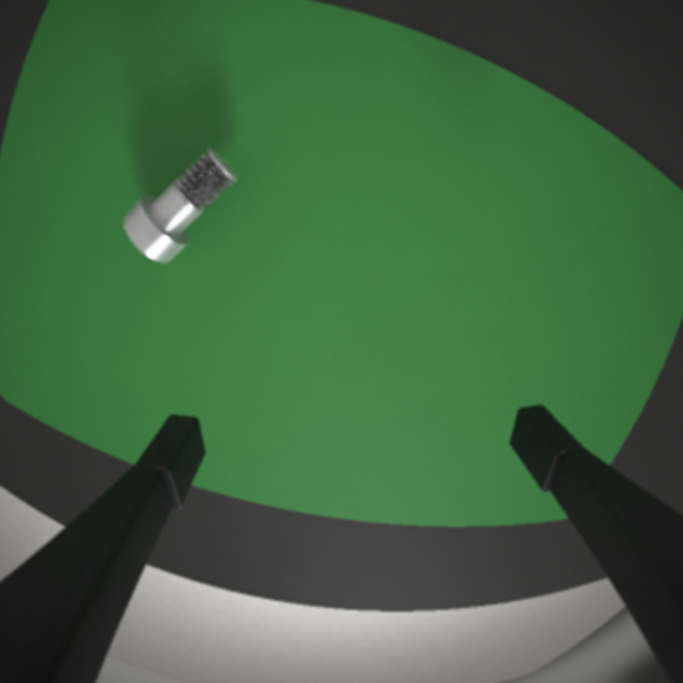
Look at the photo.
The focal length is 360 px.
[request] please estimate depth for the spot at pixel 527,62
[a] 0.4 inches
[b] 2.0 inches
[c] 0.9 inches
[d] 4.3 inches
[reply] d
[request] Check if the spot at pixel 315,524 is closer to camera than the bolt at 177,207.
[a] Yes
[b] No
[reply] b
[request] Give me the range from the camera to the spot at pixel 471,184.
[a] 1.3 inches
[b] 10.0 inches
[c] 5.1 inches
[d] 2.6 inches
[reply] c
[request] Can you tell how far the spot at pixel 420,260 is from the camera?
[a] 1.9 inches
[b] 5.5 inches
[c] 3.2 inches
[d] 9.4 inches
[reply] b
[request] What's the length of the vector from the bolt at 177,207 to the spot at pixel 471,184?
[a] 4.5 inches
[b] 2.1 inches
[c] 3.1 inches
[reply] a
